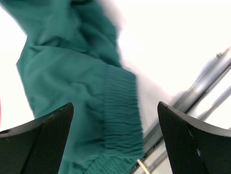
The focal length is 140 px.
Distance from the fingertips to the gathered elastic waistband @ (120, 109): 0.035 m.
